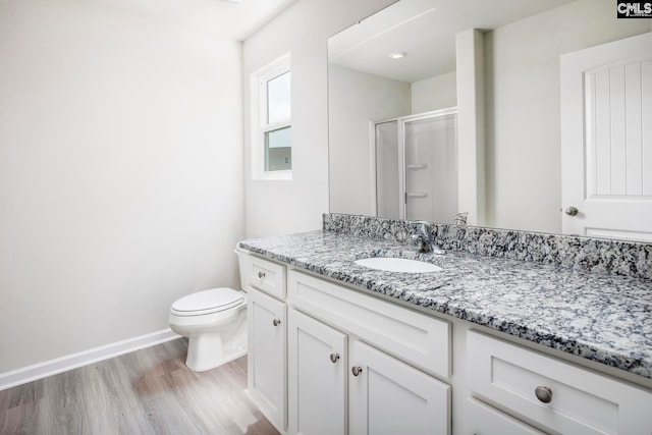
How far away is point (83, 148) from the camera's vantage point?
7.54 ft

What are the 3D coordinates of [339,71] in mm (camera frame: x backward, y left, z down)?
(-2029, -78, -828)

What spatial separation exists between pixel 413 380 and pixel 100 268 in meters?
2.26

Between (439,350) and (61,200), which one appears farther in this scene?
(61,200)

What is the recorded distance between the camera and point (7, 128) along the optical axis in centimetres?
207

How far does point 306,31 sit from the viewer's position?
2.26 meters

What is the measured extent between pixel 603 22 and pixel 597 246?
673mm

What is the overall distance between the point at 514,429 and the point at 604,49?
1.09 m

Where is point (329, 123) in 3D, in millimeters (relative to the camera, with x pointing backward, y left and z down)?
(-2119, -21, -556)

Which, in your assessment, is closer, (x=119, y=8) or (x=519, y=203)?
(x=519, y=203)

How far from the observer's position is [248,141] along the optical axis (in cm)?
295

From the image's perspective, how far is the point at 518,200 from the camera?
4.23ft

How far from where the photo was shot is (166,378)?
84.7 inches

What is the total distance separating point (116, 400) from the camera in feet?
6.34

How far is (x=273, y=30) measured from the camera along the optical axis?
256cm

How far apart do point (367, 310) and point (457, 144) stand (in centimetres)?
80

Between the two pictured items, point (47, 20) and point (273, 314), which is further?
point (47, 20)

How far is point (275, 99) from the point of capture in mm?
2852

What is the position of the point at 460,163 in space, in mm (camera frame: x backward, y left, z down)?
(-1464, -553, -221)

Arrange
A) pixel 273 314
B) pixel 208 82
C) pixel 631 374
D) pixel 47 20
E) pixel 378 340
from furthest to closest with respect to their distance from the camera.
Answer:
pixel 208 82 > pixel 47 20 > pixel 273 314 > pixel 378 340 > pixel 631 374

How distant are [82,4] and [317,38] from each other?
59.5 inches

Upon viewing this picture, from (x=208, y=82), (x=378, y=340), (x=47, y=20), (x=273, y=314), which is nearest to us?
(x=378, y=340)

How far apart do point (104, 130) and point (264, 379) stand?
1907 mm
